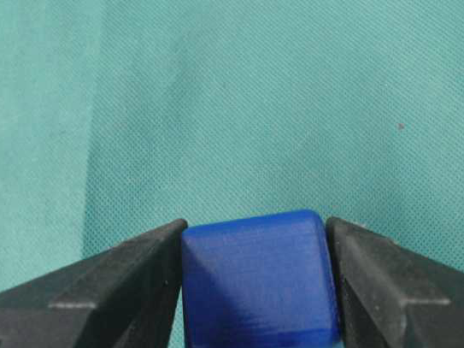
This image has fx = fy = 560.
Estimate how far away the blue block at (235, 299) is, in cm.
13.4
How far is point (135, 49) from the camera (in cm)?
24.2
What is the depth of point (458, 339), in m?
0.080
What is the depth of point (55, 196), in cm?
22.6
